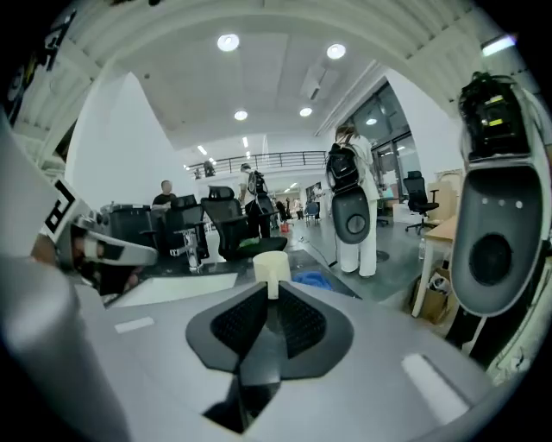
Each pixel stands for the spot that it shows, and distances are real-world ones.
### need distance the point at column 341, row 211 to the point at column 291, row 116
6.38 m

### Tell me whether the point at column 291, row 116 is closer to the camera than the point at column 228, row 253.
No

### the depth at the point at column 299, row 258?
0.51 m

